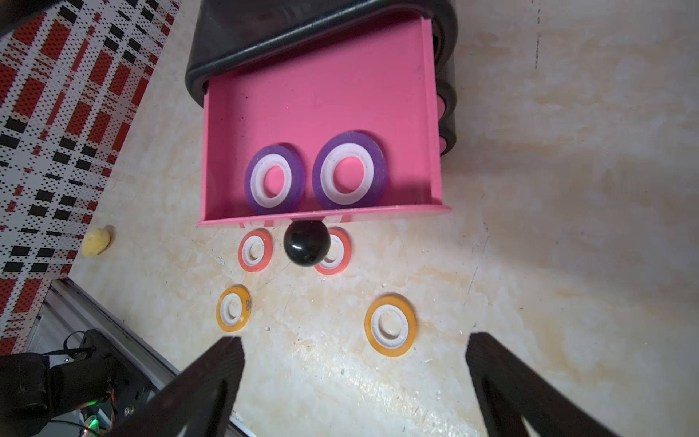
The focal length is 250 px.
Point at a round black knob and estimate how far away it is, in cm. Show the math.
Position in the image: (307, 235)
Opposite edges: (283, 243), (330, 243)
Apparent span = 330 − 283 = 47 px
Real span ≈ 3.0 cm
Distance = focal length × real span / apparent span = 250 × 3.0 / 47 = 16.0 cm
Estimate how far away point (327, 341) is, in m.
0.285
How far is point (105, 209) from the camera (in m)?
0.528
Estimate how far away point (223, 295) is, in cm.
34.9
